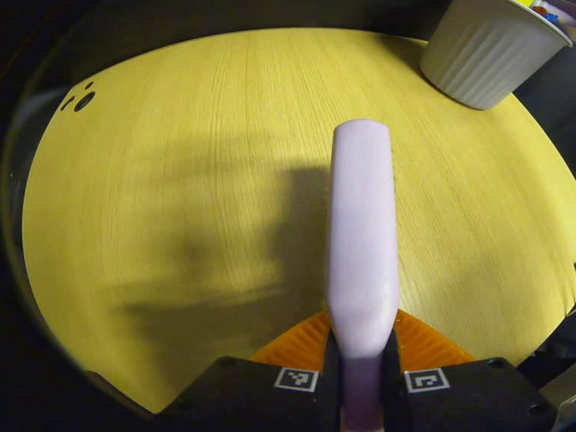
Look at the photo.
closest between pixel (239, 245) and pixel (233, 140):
pixel (239, 245)
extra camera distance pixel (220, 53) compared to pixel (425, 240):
0.088 meters
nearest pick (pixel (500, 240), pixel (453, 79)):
pixel (500, 240)
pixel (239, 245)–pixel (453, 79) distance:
0.354 meters
